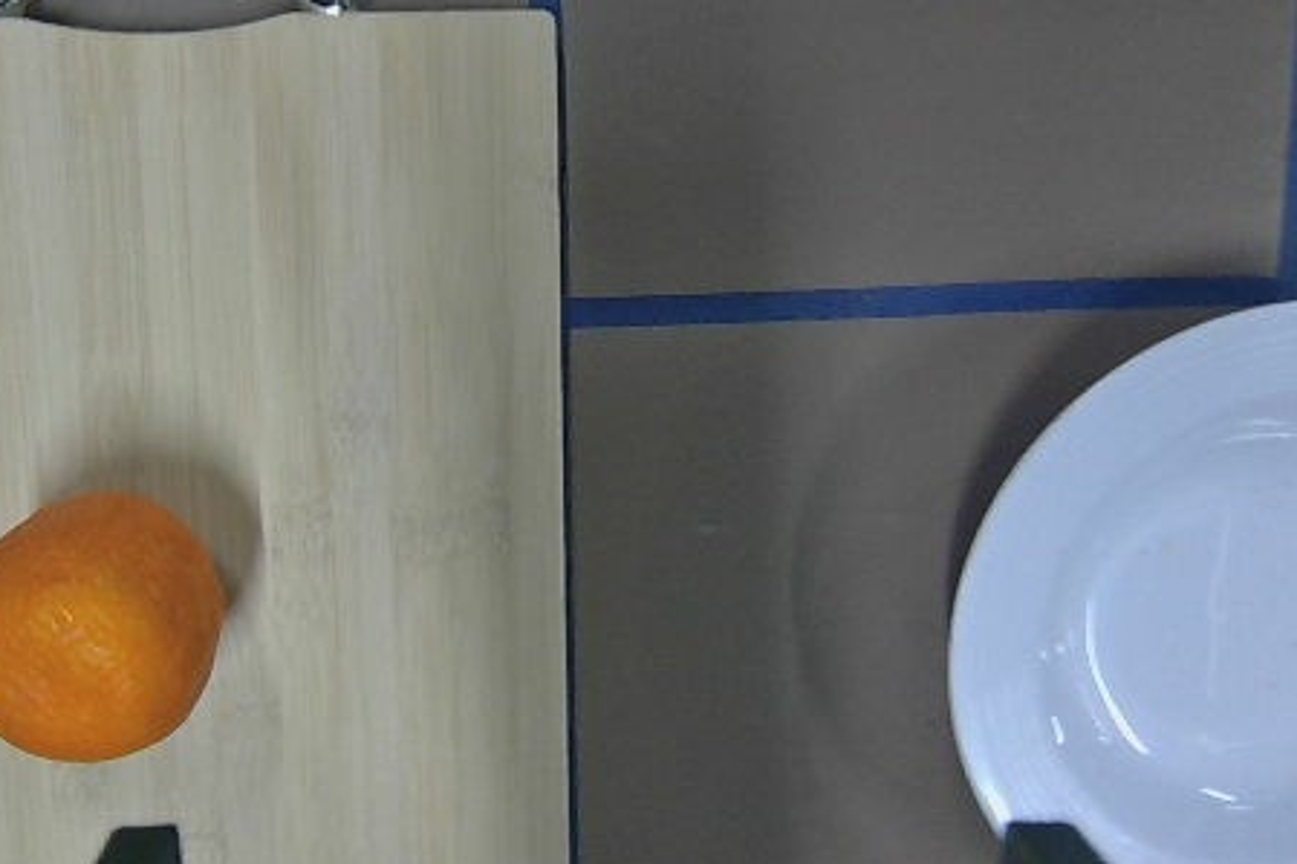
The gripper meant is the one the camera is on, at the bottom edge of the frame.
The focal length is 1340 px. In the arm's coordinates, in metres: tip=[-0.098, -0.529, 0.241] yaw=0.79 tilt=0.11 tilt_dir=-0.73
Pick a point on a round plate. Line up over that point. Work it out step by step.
Round plate: pixel (1171, 642)
Going straight down, the gripper lands at: (513, 398)
Error right in the picture ≈ 0.202 m
Error up in the picture ≈ -0.082 m
Picture right, in the arm's axes = (cos(yaw), sin(yaw)) = (cos(0.79), sin(0.79)) = (0.704, 0.710)
Picture up, in the arm's axes = (-sin(yaw), cos(yaw)) = (-0.710, 0.704)
Move = error right × picture right + error up × picture up = 0.202 × (0.704, 0.710) + (-0.082) × (-0.710, 0.704) = (0.200, 0.086) m
New position = tip + move = (-0.098, -0.529) + (0.200, 0.086) = (0.102, -0.443) m
Distance to move = √(0.200² + 0.086²) = 0.218 m
Lined up before the move (within 0.02 m)? 0.218 ≥ 0.02, so no
